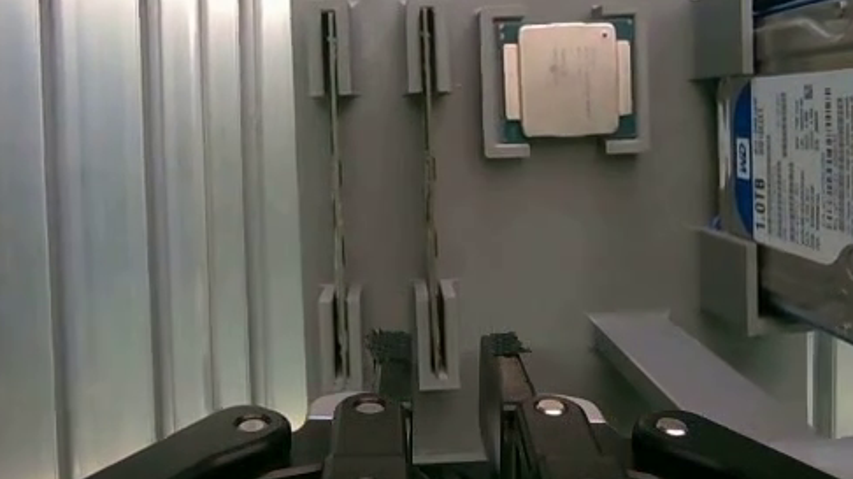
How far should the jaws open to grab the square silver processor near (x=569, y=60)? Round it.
4 centimeters or so.
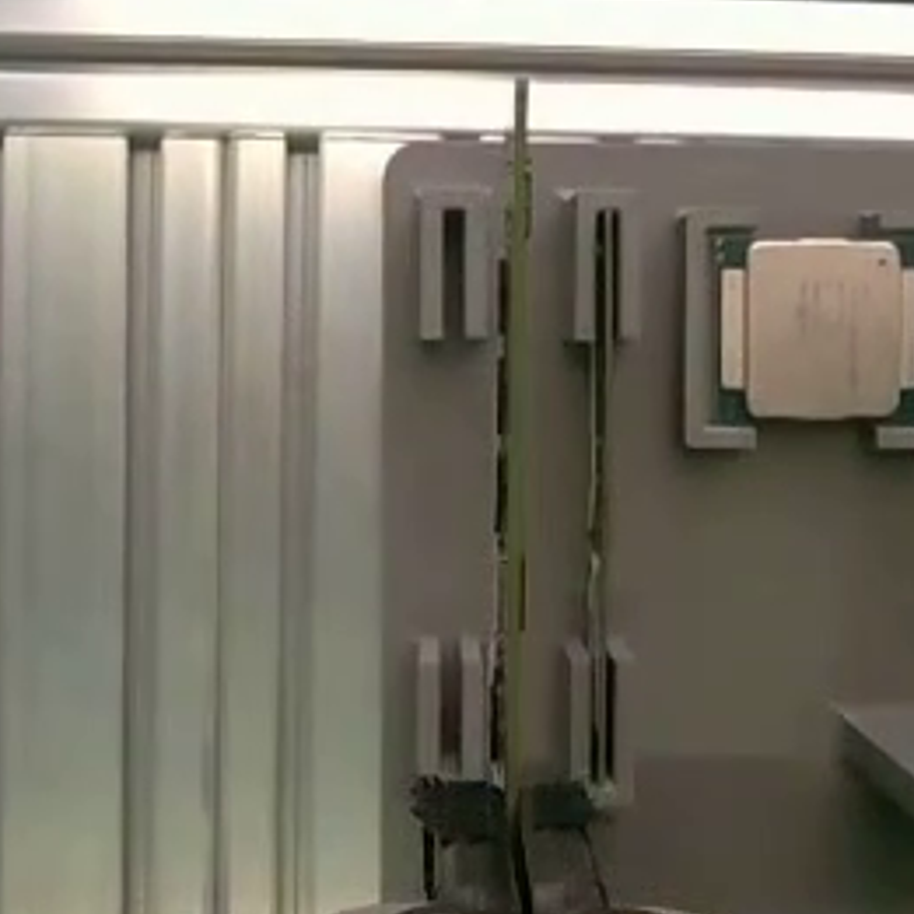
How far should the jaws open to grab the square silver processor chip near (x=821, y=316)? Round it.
4 centimeters or so.
